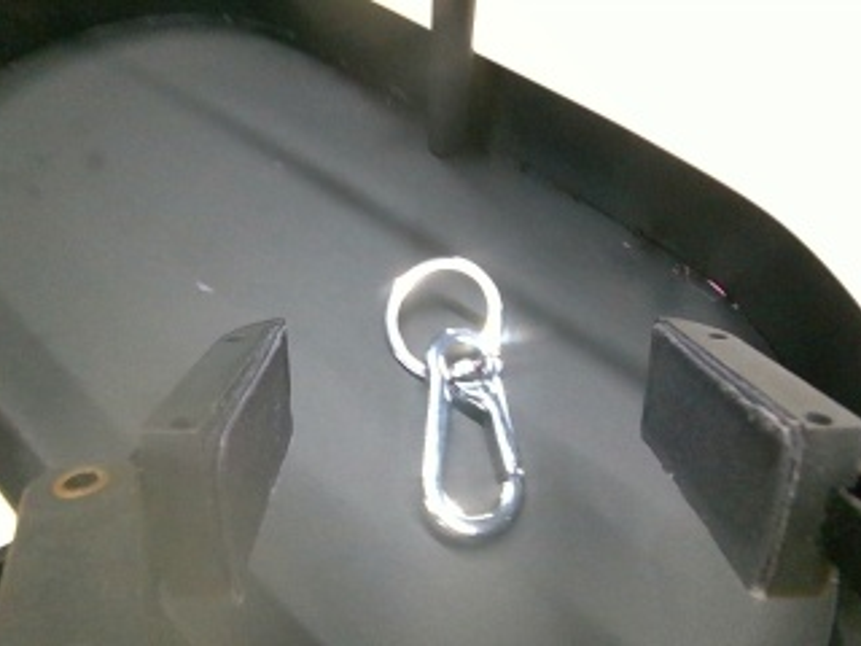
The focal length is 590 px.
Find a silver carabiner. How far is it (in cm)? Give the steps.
Location: (466, 383)
Endpoints: (473, 332), (473, 539)
Size in the image = 539 - 332 = 207 px
Actual size ≈ 5.1 cm
Distance from the camera = focal length · actual size / size in the image = 590 · 5.1 / 207 = 14.5 cm
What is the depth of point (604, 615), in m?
0.12
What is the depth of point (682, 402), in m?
0.09
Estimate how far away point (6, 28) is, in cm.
20.4
